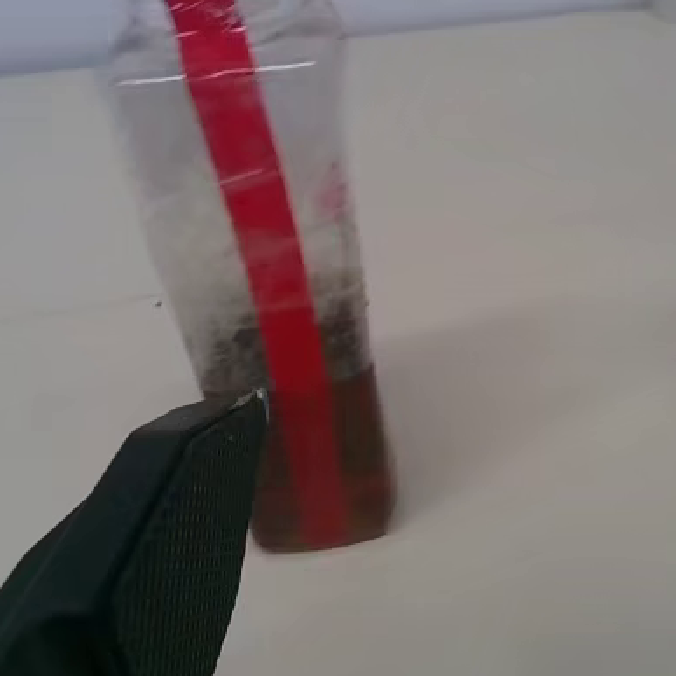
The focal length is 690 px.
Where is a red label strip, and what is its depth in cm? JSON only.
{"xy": [220, 68], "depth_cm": 12.5}
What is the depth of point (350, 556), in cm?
19.3
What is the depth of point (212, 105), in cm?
12.8
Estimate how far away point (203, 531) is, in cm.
7.5
